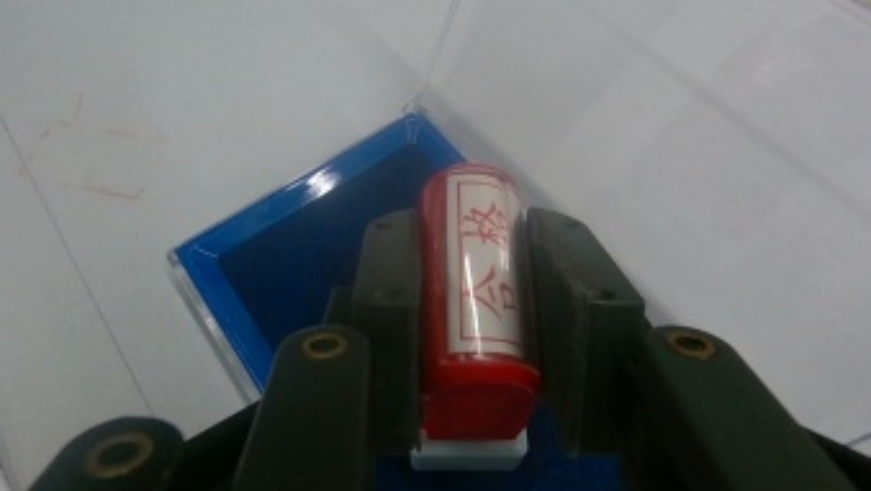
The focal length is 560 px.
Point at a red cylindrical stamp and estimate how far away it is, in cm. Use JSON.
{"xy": [481, 381], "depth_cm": 8.3}
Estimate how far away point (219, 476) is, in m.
0.065
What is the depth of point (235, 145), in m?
0.188
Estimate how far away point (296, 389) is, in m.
0.062
